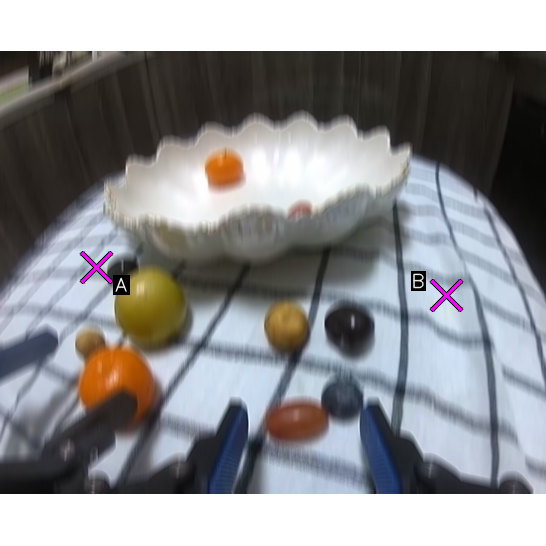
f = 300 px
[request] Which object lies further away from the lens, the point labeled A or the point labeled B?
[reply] The point labeled A
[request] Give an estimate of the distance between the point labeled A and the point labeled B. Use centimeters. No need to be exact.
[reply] 31 cm
